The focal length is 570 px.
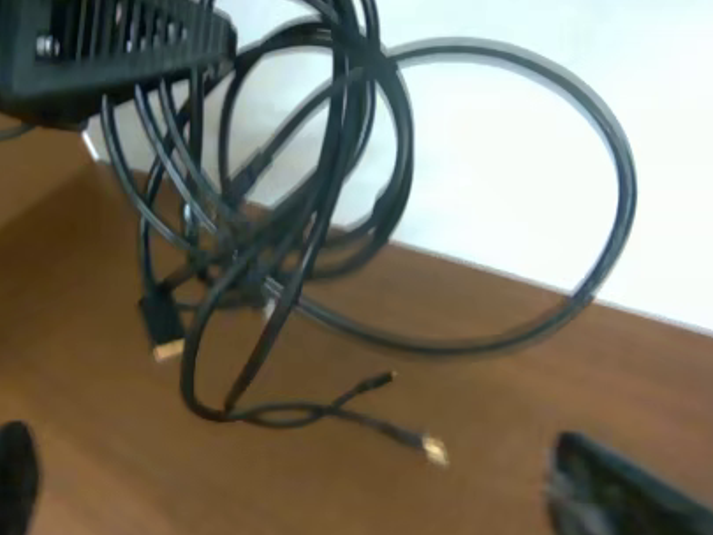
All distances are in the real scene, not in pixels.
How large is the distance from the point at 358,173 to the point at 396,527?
1.342 ft

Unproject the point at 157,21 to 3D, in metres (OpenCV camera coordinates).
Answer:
(-0.072, -0.089, 0.198)

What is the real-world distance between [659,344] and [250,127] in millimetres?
550

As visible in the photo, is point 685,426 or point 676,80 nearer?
point 676,80

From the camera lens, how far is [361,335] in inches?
25.87

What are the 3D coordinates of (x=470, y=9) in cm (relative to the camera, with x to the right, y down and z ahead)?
(10.0, -22.8, 51.1)

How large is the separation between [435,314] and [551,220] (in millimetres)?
161

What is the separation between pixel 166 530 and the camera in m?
0.518

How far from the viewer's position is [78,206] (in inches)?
38.34

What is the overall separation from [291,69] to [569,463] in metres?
0.642

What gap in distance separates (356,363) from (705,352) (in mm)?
339

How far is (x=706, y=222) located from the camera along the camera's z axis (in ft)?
1.739

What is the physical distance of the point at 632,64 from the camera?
1.553 feet

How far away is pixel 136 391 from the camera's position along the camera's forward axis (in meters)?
0.644

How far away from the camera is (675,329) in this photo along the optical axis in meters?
0.609

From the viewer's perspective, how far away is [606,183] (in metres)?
0.555

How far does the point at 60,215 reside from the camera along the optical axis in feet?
3.143

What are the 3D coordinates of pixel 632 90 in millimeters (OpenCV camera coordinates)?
(224, -145, 487)

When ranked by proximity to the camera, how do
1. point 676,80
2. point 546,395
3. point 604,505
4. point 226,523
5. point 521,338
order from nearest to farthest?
point 604,505 → point 676,80 → point 226,523 → point 546,395 → point 521,338

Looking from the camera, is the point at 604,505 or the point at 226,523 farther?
the point at 226,523

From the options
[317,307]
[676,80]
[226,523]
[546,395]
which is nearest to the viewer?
[676,80]

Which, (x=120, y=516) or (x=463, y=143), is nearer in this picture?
(x=120, y=516)

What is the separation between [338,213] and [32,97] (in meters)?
0.616
